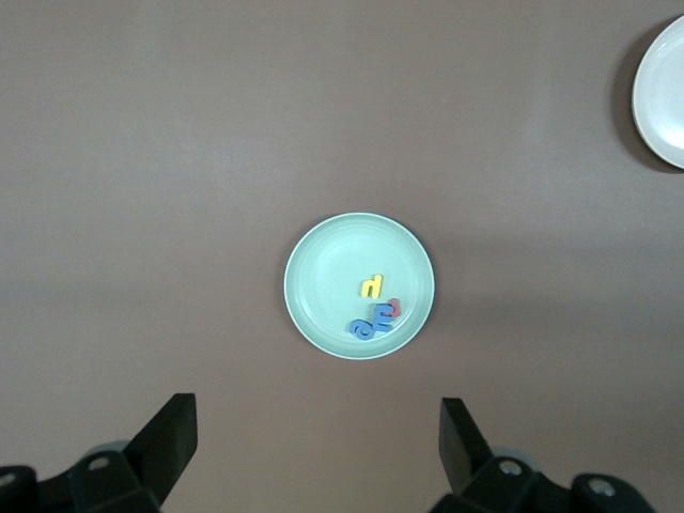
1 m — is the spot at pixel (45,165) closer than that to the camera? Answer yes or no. Yes.
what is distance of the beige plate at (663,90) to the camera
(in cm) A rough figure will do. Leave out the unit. 53
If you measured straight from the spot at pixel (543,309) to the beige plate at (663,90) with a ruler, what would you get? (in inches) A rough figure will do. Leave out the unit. 13
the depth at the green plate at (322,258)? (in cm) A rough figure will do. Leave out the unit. 57
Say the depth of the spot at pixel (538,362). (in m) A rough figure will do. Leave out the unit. 0.59
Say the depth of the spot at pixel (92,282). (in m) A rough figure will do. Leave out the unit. 0.58
